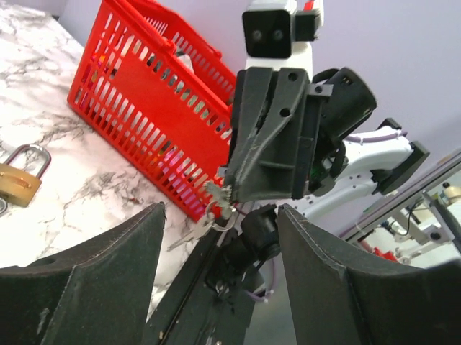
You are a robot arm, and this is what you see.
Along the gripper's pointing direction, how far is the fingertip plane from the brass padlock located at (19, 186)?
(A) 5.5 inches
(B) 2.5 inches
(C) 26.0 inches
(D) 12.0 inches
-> (A)
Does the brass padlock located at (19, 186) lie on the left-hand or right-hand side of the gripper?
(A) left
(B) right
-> (A)
